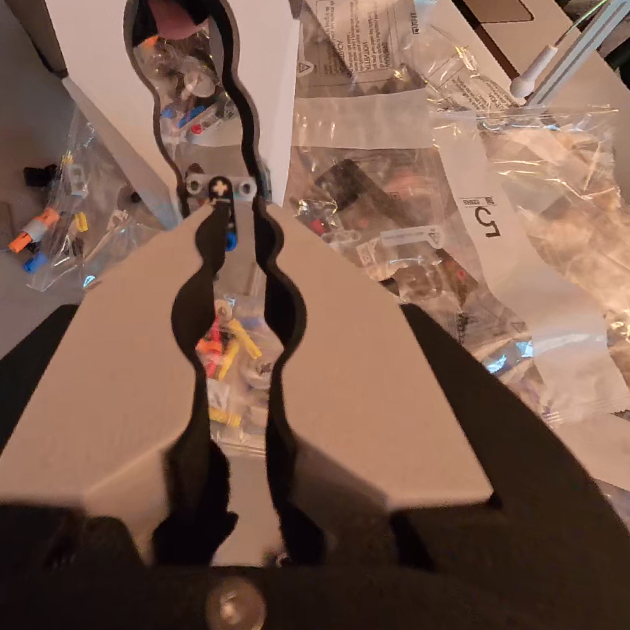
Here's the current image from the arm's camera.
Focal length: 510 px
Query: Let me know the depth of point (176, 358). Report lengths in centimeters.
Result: 8.2 centimeters
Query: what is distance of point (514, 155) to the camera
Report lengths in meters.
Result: 0.341 meters
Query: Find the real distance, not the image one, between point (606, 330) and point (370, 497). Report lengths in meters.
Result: 0.262 meters
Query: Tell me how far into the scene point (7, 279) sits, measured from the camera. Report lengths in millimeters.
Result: 201 millimeters
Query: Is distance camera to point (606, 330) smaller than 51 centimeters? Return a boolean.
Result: True
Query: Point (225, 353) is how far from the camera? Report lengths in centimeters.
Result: 23.1 centimeters
